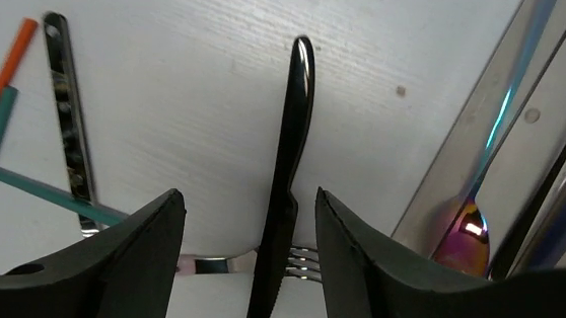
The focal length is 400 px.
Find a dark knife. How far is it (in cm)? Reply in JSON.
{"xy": [298, 104], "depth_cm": 24.1}
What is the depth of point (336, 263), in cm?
10.7
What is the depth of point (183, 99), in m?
0.248
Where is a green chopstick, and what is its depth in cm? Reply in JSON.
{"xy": [7, 97], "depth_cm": 25.2}
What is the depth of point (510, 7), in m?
0.225
